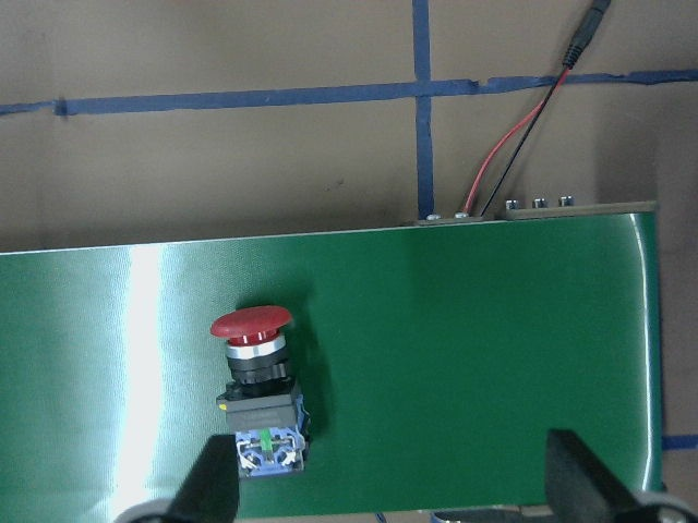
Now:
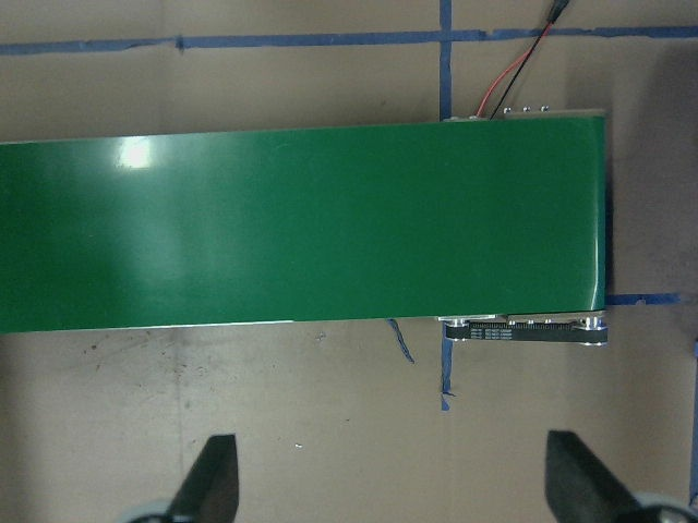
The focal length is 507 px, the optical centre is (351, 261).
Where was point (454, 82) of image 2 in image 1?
[436, 152]
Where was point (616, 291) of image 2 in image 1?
[671, 430]
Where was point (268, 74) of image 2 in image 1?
[183, 147]
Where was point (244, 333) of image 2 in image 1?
hidden
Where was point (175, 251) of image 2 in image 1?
[34, 415]
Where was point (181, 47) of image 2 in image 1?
[64, 114]
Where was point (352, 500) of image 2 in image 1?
out of view
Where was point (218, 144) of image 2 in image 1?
[91, 263]
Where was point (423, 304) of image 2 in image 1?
[396, 489]
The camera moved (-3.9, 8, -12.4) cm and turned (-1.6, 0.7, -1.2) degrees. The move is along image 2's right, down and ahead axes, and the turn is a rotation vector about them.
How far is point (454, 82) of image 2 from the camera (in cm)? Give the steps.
Match in image 1: (436, 152)
Lens distortion: small
Corrected for the turn = (436, 152) rotated by (1.6, -0.7, 1.2) degrees = (433, 139)
Shift in y = 139 − 82 = 57 px
Pixels from centre = 139 − 261 = -122 px
Depth = (focal length × move down − pixels from centre × move ahead) / shift = (507 × 8 − (-122) × (-12.4)) / 57 = (4056 − 1512.8) / 57 = 2543.2 / 57 = 44.6 cm
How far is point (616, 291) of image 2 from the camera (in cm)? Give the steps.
Match in image 1: (671, 430)
Lens distortion: small
Corrected for the turn = (671, 430) rotated by (1.6, -0.7, 1.2) degrees = (656, 420)
Shift in y = 420 − 291 = 129 px
Pixels from centre = 420 − 261 = 159 px
Depth = (focal length × move down − pixels from centre × move ahead) / shift = (507 × 8 − 159 × (-12.4)) / 129 = (4056 − (-1971.6)) / 129 = 6027.6 / 129 = 46.7 cm
